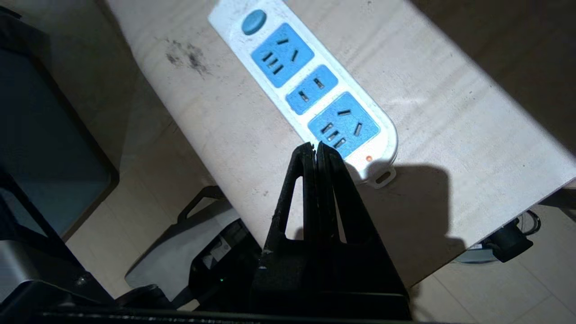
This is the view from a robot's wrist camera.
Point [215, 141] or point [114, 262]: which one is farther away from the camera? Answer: Of point [215, 141] and point [114, 262], the more distant from the viewpoint is point [114, 262].
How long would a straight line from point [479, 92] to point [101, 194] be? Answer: The vector from point [479, 92] to point [101, 194] has a length of 1327 mm.
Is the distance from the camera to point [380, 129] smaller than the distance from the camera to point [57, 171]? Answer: yes
